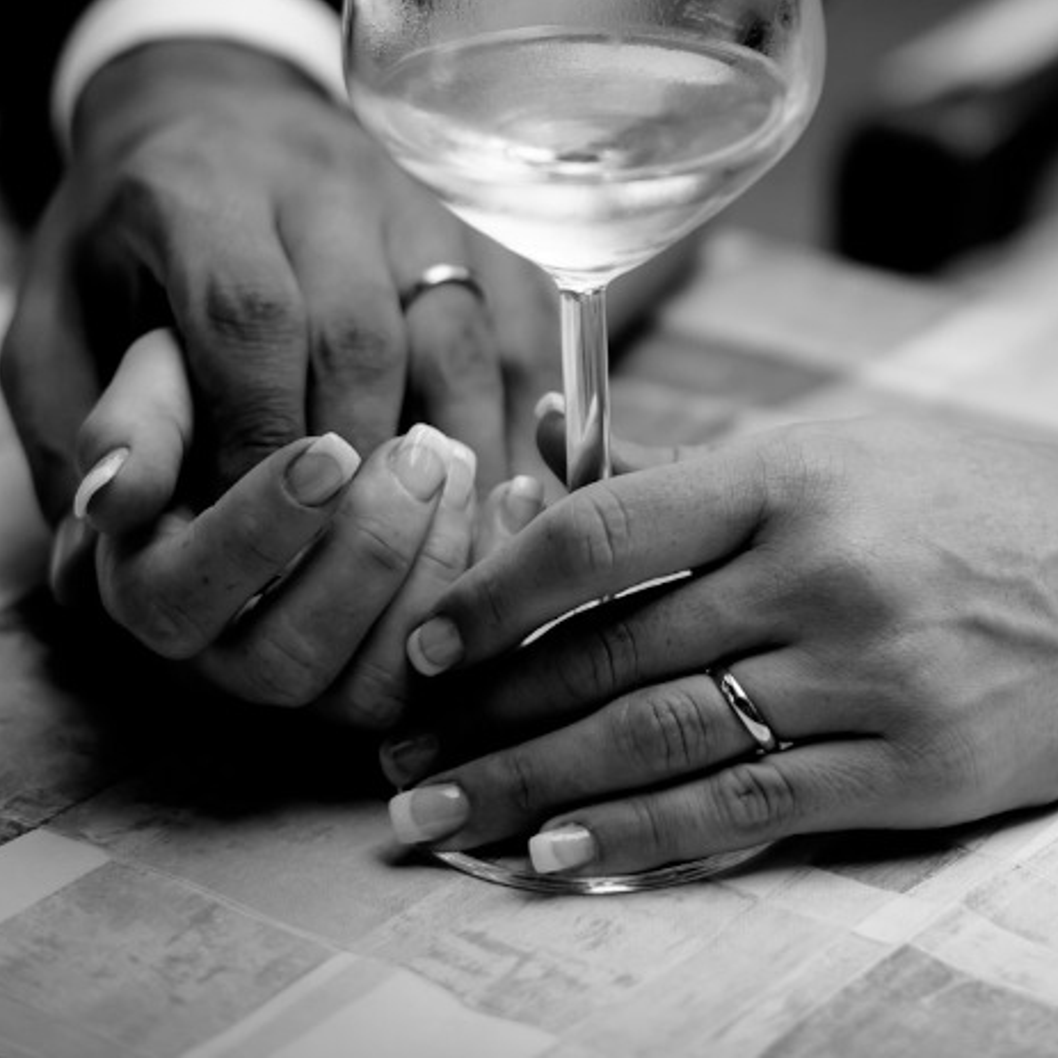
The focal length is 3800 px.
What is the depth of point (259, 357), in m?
0.685
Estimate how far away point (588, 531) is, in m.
0.619
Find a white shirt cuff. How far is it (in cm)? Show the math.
Position in the image: (199, 17)
Edge pixels: (58, 49), (332, 7)
Apparent span = √((332 − 58)² + (49 − 7)²) = 277 px
Physical span ≈ 6.0 cm
Depth = focal length × physical span ÷ apparent span = 3800 × 6.0 ÷ 277 = 82.3 cm
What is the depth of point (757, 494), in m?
0.629
